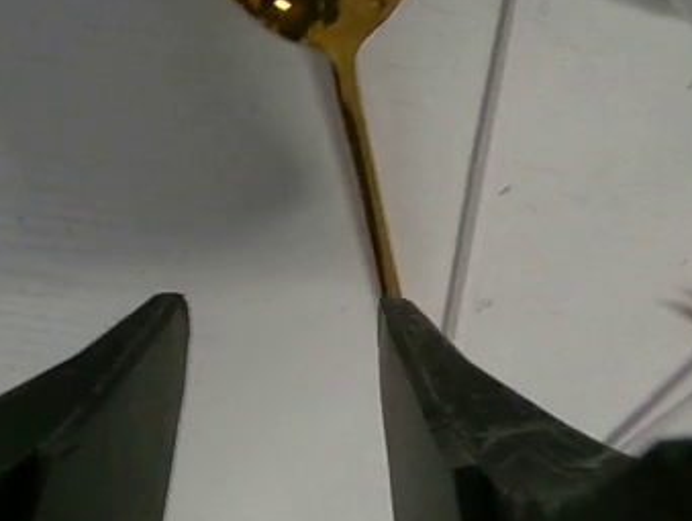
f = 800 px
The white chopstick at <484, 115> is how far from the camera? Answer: 17.1 centimetres
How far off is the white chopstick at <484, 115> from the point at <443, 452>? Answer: 10.3 centimetres
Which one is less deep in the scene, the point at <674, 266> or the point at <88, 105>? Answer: the point at <88, 105>
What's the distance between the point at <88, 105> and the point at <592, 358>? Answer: 17.9 centimetres
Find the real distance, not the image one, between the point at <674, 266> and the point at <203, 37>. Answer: 15.1 centimetres
